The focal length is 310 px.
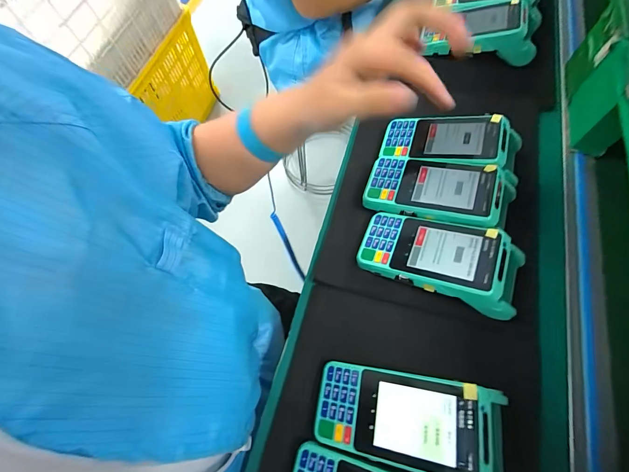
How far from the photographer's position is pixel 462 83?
529 mm

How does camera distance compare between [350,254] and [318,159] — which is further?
[318,159]

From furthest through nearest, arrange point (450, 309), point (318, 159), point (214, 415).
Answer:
point (318, 159), point (450, 309), point (214, 415)

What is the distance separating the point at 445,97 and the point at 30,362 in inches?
10.84

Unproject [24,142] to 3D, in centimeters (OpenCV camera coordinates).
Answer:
(-14.2, -4.6, 15.3)

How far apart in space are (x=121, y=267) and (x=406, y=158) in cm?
33.6

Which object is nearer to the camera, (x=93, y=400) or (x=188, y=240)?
(x=93, y=400)

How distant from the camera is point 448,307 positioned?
0.358 metres

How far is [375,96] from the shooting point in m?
0.229

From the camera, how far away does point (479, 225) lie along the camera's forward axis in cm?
33.4

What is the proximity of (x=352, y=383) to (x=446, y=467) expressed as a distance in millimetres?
97

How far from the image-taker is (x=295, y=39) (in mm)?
697

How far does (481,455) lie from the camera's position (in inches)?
9.74

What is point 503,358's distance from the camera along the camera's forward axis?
0.331 metres

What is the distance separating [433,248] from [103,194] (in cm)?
30.2

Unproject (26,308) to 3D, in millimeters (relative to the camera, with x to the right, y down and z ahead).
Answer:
(-128, 32, 140)

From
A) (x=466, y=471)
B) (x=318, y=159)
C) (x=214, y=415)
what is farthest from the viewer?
(x=318, y=159)

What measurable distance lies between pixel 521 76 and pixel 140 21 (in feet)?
3.814

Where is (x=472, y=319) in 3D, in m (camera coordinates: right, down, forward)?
(0.176, 0.093, 0.349)

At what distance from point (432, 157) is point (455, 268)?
15.0 cm

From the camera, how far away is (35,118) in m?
0.154

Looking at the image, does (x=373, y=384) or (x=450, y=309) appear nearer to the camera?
(x=373, y=384)

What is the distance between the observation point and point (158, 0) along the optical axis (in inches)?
42.25
